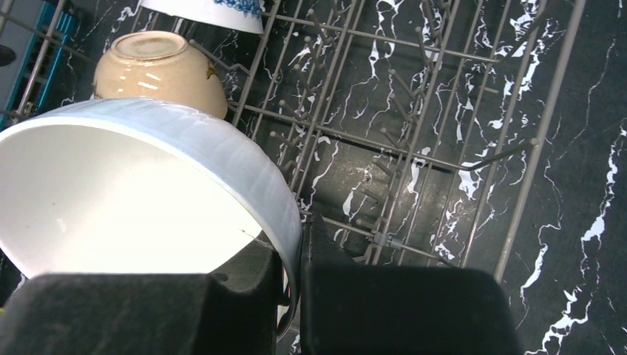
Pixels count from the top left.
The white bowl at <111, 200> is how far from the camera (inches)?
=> 5.7
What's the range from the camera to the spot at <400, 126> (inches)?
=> 13.8
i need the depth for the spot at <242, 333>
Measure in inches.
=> 2.1
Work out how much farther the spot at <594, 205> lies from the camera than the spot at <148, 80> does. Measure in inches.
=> 2.3
